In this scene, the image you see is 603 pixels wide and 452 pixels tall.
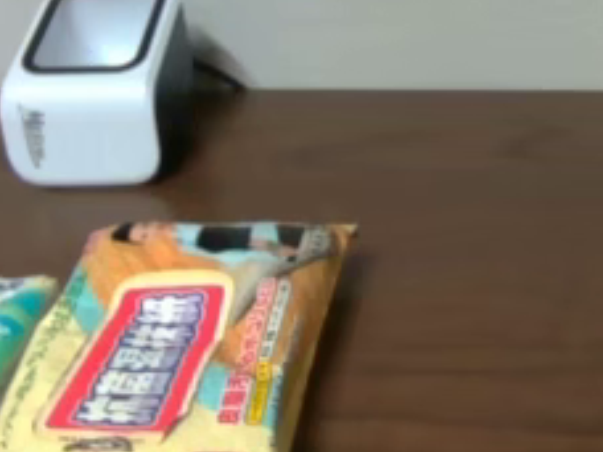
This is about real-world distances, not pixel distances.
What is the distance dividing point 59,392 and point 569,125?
36.0cm

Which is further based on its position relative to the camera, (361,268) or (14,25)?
(14,25)

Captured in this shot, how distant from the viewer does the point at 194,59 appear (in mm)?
640

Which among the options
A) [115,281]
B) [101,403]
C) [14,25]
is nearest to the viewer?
[101,403]

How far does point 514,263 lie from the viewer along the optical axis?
0.41 meters

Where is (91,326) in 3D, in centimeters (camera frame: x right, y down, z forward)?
(-7.7, 3.8, 34.9)

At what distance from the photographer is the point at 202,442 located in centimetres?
28.6

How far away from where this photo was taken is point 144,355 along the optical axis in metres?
0.33

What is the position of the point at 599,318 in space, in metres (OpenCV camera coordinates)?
(0.133, 0.042, 0.369)

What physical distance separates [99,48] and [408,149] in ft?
0.63

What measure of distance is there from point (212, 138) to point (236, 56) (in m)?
0.09

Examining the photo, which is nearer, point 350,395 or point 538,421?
point 538,421

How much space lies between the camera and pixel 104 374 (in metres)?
0.32

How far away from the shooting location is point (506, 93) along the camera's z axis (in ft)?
1.93

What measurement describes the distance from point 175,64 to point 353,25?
127 millimetres

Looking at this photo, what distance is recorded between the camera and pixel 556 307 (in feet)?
1.24

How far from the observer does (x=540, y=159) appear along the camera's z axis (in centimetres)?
50.0
